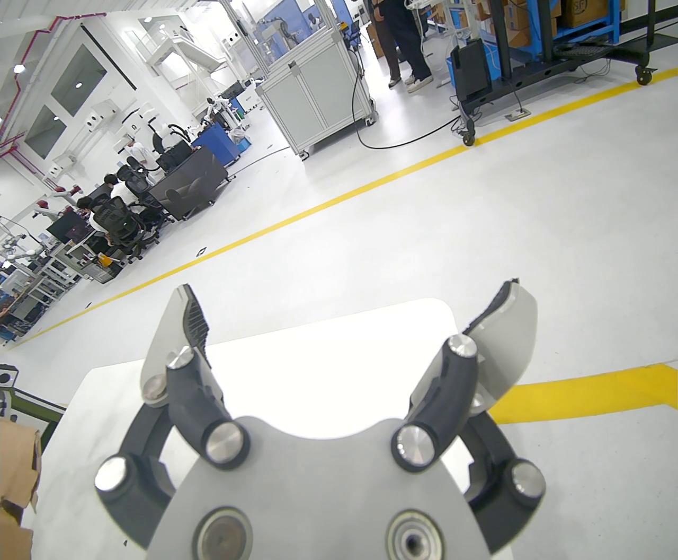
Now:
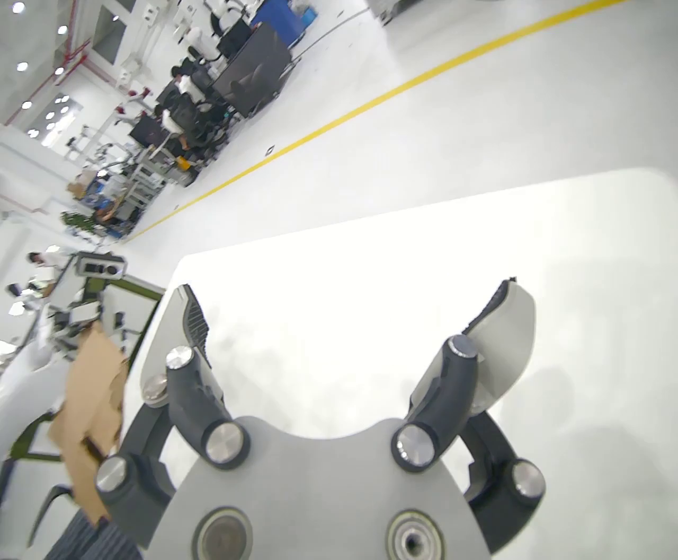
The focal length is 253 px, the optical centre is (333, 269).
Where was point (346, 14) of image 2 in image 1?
[274, 148]
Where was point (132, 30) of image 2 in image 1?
[72, 131]
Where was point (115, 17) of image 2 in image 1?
[56, 117]
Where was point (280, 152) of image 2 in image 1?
[212, 253]
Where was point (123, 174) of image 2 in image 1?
[30, 267]
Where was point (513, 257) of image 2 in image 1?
[362, 364]
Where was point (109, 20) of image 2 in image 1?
[49, 119]
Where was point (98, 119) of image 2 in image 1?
[14, 208]
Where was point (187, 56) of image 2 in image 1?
[126, 164]
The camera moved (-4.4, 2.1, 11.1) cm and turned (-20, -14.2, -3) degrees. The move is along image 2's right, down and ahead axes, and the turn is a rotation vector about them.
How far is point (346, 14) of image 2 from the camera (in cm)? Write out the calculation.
Match in image 1: (274, 148)
Lens distortion: too large to triangulate
Estimated depth ≈ 249.9 cm
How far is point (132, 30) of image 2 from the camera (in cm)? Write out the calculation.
Match in image 1: (72, 131)
Lens distortion: too large to triangulate
Estimated depth ≈ 452.0 cm
